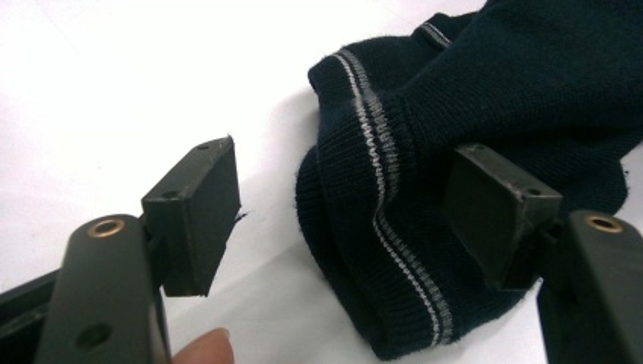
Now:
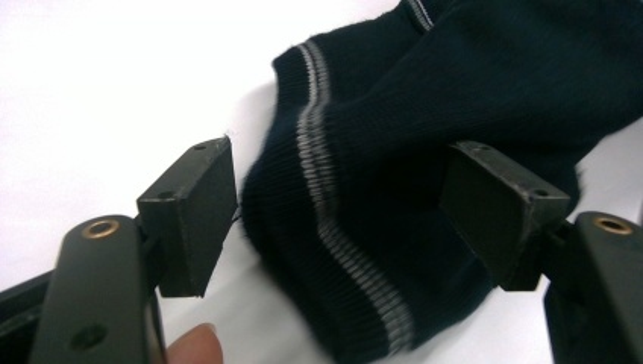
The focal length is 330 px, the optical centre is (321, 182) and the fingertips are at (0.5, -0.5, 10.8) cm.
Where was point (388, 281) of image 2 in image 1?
[431, 275]
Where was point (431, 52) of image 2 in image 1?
[475, 39]
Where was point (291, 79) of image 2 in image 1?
[332, 83]
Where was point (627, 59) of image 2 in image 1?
out of view
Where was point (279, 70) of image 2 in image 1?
[318, 77]
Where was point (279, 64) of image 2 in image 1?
[317, 72]
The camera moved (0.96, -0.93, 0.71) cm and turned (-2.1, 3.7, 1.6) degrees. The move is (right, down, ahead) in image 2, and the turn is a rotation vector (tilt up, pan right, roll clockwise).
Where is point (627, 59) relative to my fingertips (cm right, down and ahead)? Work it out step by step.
In image 1: out of view, so can't triangulate
Depth by eye ~ 12.3 cm
Right of the camera = (x - centre x) * depth / focal length = (627 - 321) * 12.3 / 330 = 11.4 cm
Down from the camera = (y - centre y) * depth / focal length = (59 - 182) * 12.3 / 330 = -4.6 cm
From the fingertips = (right, down, depth) - fingertips = (11.4, -4.6, 12.3) - (0.5, -0.5, 10.8) = (10.9, -4.1, 1.5) cm
Between the fingers? no
